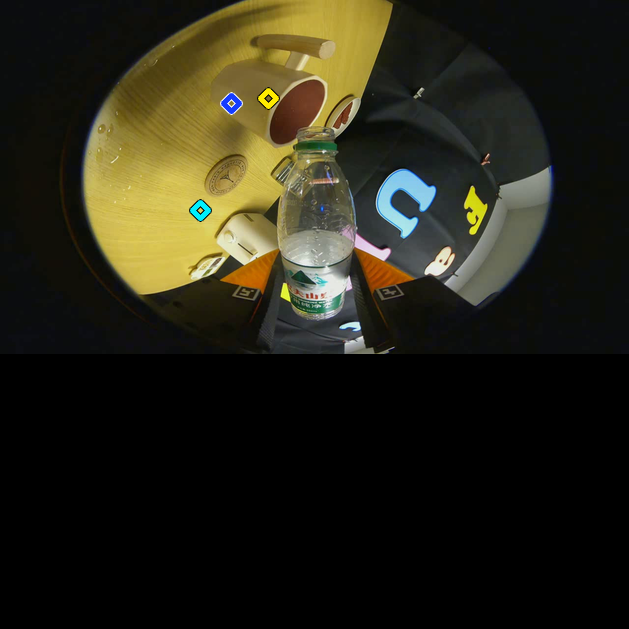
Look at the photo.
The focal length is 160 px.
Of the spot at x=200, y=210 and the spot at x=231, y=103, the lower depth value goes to the spot at x=231, y=103.
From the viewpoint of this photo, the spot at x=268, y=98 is 96 millimetres away.
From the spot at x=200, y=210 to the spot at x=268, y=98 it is 242 millimetres.
